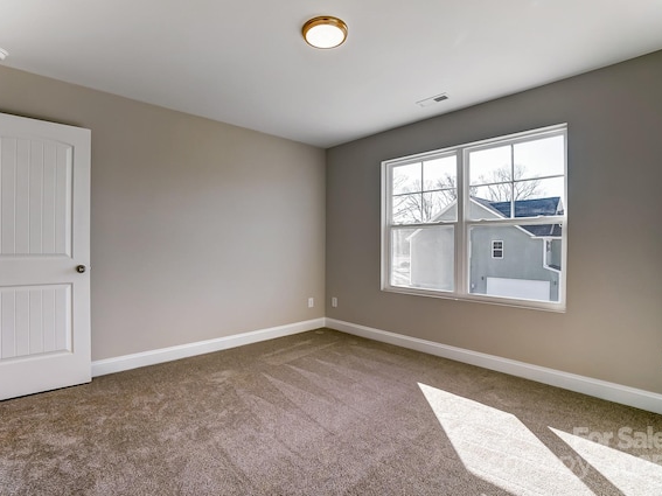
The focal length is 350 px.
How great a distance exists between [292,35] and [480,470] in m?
2.74

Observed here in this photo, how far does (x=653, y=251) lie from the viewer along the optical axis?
248 centimetres

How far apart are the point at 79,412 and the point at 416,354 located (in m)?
2.94

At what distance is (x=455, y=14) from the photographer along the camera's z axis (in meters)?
2.05

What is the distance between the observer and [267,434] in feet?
6.86

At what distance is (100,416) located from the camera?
2255 mm

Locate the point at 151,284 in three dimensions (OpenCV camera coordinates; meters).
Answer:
(-1.73, 0.35, 3.27)

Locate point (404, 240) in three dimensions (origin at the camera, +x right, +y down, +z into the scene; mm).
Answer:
(859, -83, 4090)

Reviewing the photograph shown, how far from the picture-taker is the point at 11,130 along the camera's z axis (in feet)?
8.13

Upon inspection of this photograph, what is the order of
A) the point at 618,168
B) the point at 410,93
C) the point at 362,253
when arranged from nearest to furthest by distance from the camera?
1. the point at 618,168
2. the point at 410,93
3. the point at 362,253

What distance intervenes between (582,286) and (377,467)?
2.15m

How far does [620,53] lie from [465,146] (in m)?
1.25

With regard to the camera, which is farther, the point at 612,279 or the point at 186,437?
the point at 612,279

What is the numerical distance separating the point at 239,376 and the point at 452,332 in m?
2.11

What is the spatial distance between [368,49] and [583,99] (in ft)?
5.78

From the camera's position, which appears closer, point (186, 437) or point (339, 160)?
point (186, 437)

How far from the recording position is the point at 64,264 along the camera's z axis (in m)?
2.70

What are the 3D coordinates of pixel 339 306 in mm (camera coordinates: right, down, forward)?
(104, 787, 4666)

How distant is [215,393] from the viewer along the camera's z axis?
8.67 ft

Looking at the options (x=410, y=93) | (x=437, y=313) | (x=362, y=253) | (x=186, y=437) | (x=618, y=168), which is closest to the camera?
(x=186, y=437)

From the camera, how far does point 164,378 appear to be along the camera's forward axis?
2913mm

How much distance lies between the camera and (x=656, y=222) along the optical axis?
2.47m

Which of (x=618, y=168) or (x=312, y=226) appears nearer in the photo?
(x=618, y=168)
